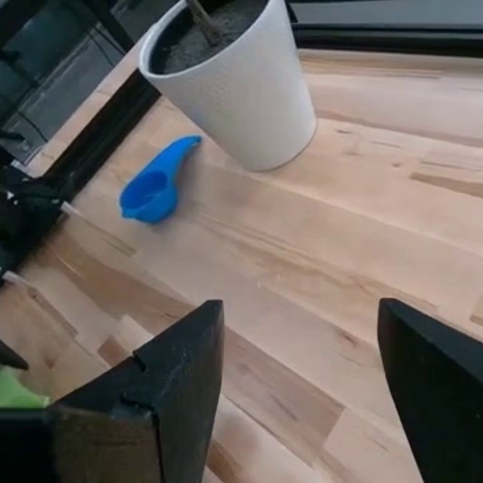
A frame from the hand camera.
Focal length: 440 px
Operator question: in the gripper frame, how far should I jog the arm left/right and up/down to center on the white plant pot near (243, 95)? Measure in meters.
left 0.027 meters, then up 0.043 meters
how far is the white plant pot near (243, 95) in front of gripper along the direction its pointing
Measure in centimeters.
approx. 27.2 centimeters
